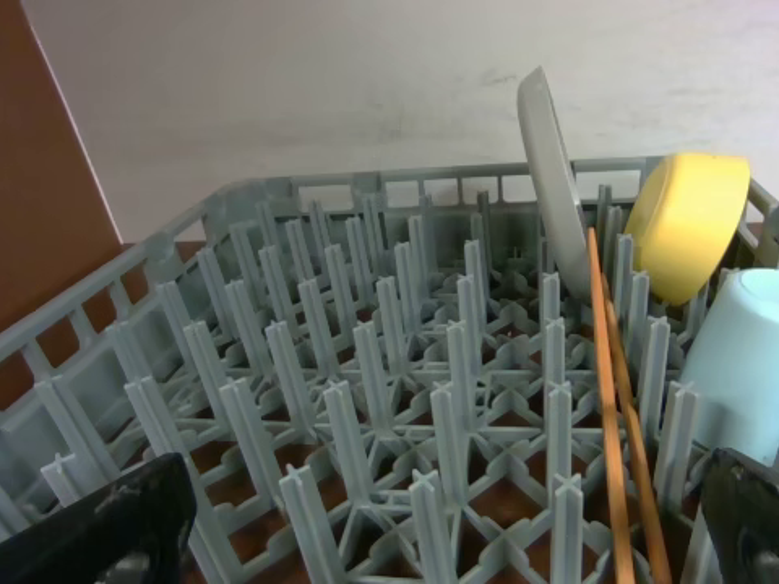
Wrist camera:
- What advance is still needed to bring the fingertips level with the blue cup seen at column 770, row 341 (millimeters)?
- 145 mm
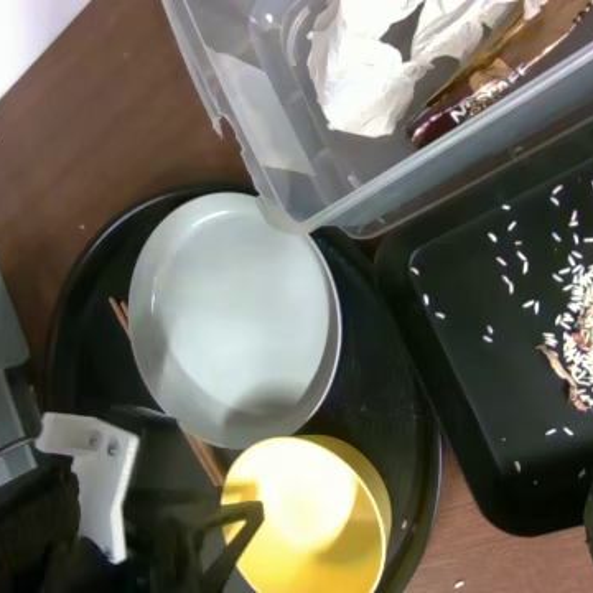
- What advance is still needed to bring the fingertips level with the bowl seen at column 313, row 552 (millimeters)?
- 200 mm
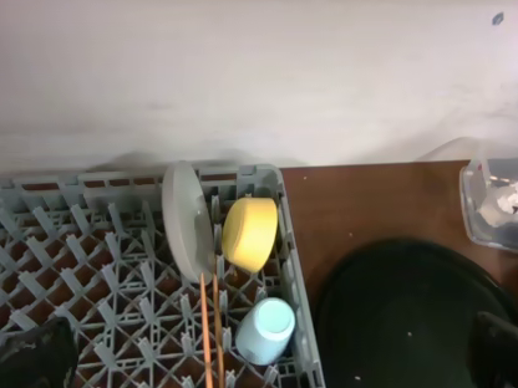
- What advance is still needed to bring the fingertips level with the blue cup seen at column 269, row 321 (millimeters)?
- 325 mm
